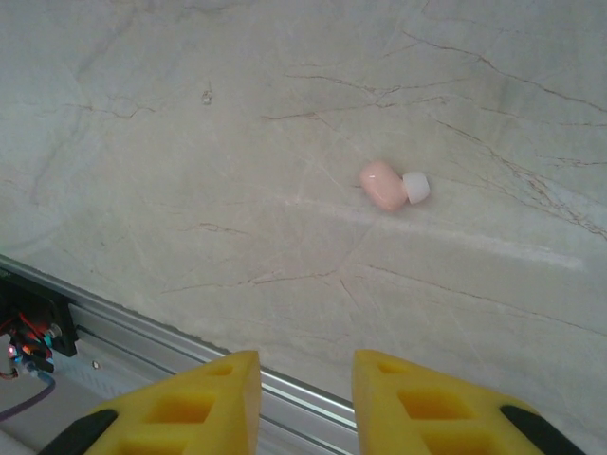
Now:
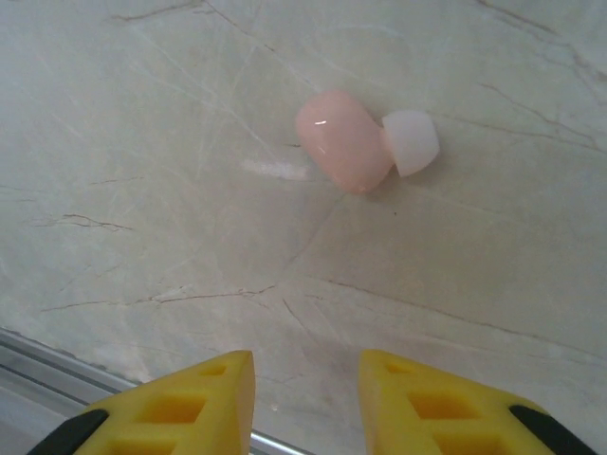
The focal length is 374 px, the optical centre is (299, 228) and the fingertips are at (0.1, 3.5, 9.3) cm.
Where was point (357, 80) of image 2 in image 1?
[390, 156]
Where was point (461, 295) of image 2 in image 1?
[447, 274]
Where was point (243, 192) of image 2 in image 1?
[323, 211]
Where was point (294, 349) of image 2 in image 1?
[344, 315]
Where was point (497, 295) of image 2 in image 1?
[466, 273]
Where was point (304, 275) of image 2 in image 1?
[355, 262]
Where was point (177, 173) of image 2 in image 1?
[284, 199]
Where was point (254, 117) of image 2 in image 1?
[334, 170]
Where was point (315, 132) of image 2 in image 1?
[368, 180]
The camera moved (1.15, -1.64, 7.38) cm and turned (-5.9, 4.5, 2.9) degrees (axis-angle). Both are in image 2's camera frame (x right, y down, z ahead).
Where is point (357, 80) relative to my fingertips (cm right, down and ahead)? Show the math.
In image 1: (390, 156)
Lens distortion: small
Corrected for the turn = (390, 156) rotated by (5.9, -4.5, -2.9) degrees = (357, 113)
Shift in y = 113 − 80 = 33 px
Pixels from centre = 113 − 228 = -115 px
Depth = (focal length × move down − pixels from centre × move ahead) ÷ shift = (374 × (-1.64) − (-115) × 7.38) ÷ 33 = (-613.36 − (-848.7)) ÷ 33 = 235.34 ÷ 33 = 7.1 cm
Right of the camera = (x − centre x) × depth ÷ focal length = (357 − 299) × 7.1 ÷ 374 = 1.1 cm
Down from the camera = (y − centre y) × depth ÷ focal length = (80 − 228) × 7.1 ÷ 374 = -2.8 cm
Offset = (right, down, depth) − fingertips = (1.1, -2.8, 7.1) − (0.1, 3.5, 9.3) = (1.0, -6.3, -2.2) cm
Between the fingers? no
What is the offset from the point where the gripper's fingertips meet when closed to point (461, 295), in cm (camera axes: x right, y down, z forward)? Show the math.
In image 1: (447, 274)
Lens distortion: small
Corrected for the turn = (447, 274) rotated by (5.9, -4.5, -2.9) degrees = (414, 228)
Shift in y = 228 − 295 = -67 px
Pixels from centre = 228 − 228 = 0 px
Depth = (focal length × move down − pixels from centre × move ahead) ÷ shift = (374 × (-1.64) − 0 × 7.38) ÷ (-67) = (-613.36 − 0) ÷ (-67) = -613.36 ÷ (-67) = 9.2 cm
Right of the camera = (x − centre x) × depth ÷ focal length = (461 − 299) × 9.2 ÷ 374 = 4.0 cm
Down from the camera = (y − centre y) × depth ÷ focal length = (295 − 228) × 9.2 ÷ 374 = 1.6 cm
Offset = (right, down, depth) − fingertips = (4.0, 1.6, 9.2) − (0.1, 3.5, 9.3) = (3.9, -1.9, -0.1) cm
Between the fingers? maybe
